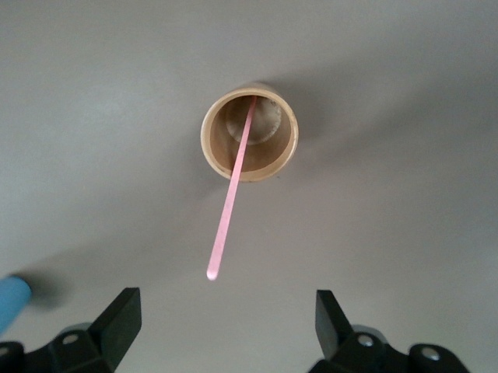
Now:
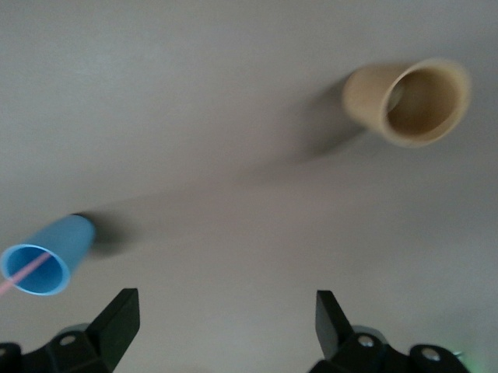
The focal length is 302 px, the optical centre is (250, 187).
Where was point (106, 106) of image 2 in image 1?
[2, 175]
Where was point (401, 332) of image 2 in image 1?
hidden
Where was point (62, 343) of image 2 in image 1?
on the gripper
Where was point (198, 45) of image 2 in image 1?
[66, 105]
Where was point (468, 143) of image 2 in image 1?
[379, 154]
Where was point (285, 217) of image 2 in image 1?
[203, 257]
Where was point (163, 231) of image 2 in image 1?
[91, 282]
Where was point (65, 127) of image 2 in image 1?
out of view
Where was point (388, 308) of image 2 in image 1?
hidden
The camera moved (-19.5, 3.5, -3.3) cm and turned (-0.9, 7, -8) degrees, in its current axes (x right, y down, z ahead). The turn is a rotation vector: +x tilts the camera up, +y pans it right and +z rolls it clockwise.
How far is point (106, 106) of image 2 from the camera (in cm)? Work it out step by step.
Same point in image 1: (2, 175)
Lens distortion: small
With the camera's turn undone = (2, 175) rotated by (0.9, -7, 8) degrees = (-62, 127)
Shift in x = -62 - 106 = -168 px
Pixels from centre = -62 - 250 = -312 px
Depth = (focal length · move right - pixels from centre · move ahead) / shift = (302 · (-19.5) - (-312) · (-3.3)) / (-168) = (-5889 - 1029.6) / (-168) = -6918.6 / (-168) = 41.2 cm
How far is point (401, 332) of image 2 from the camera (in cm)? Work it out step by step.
Same point in image 1: hidden, so can't triangulate
Depth ≈ 57.8 cm
